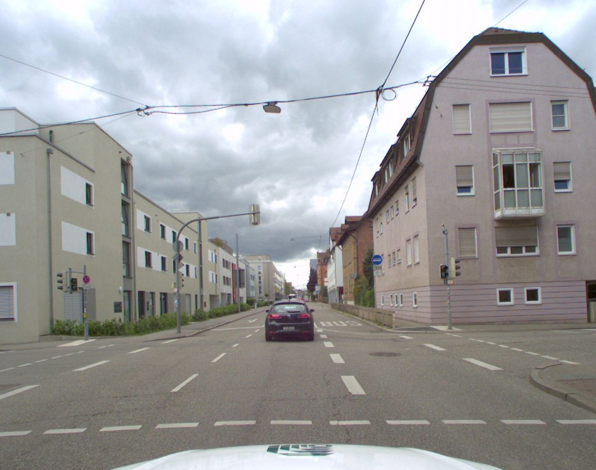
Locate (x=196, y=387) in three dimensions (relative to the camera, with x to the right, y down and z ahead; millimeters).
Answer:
(-1799, 2663, 6753)

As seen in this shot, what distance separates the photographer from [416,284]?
66.2 feet

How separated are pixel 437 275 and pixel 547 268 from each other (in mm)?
4947

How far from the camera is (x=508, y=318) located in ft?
58.4

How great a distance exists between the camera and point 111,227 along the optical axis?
2620 centimetres

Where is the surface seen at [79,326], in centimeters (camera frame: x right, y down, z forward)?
(-1017, 426, 1813)

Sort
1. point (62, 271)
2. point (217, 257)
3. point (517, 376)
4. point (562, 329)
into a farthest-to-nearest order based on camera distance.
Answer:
point (217, 257), point (62, 271), point (562, 329), point (517, 376)

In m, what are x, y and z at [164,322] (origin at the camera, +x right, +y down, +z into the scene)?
(-7.23, 4.68, 21.19)

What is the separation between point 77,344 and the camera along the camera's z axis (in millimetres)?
16220

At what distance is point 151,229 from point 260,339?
72.6 ft

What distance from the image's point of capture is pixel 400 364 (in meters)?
8.70

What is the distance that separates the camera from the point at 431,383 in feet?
22.1

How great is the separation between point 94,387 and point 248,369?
2.94 m

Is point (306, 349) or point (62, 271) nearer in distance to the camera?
point (306, 349)

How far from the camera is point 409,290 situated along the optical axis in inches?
841

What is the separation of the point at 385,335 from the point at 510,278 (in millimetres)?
6948

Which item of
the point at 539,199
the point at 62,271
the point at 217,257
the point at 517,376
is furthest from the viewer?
the point at 217,257

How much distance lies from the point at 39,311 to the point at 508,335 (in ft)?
65.3

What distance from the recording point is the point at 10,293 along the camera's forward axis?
722 inches

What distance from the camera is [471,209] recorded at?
18.6 metres

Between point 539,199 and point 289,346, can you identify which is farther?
point 539,199

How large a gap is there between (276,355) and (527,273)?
44.6 feet

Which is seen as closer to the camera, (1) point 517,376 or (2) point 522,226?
(1) point 517,376
